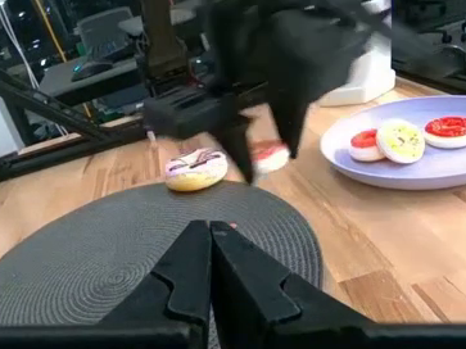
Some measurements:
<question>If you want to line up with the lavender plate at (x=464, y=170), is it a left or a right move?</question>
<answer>With the gripper as reference, the lavender plate at (x=464, y=170) sits to the right.</answer>
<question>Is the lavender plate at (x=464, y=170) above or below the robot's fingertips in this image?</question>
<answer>The lavender plate at (x=464, y=170) appears above the robot's fingertips in the image.</answer>
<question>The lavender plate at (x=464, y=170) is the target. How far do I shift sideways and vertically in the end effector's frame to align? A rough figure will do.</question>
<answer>The alignment correction needed for the lavender plate at (x=464, y=170) in the gripper's own frame is 26 centimeters right and 8 centimeters down.</answer>
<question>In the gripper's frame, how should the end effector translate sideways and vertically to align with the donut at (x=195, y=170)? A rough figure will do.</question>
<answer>The alignment correction needed for the donut at (x=195, y=170) in the gripper's own frame is 2 centimeters right and 12 centimeters down.</answer>
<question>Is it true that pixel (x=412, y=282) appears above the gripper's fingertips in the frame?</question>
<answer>No.</answer>
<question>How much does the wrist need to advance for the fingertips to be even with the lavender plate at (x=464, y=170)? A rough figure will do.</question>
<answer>Ignoring sideways offset, the lavender plate at (x=464, y=170) is ahead of the fingertips along the gripper's pointing direction by 27 centimeters.</answer>
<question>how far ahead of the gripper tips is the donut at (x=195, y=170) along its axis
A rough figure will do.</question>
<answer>The gripper's remaining advance to be level with the donut at (x=195, y=170) is 37 centimeters.</answer>
